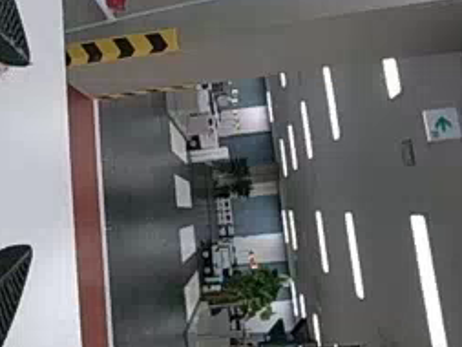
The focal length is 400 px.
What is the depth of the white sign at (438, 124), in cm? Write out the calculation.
True size: about 23.1 cm
Edge pixels: (426, 126), (461, 122)
Size in the image = sqrt((461 - 426)^2 + (126 - 122)^2) = 35 px
Depth = focal length * true size / size in the image = 400 * 23.1 / 35 = 264.0 cm
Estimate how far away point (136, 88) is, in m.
2.83
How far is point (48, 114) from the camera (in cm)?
53.3
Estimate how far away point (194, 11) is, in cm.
217.1
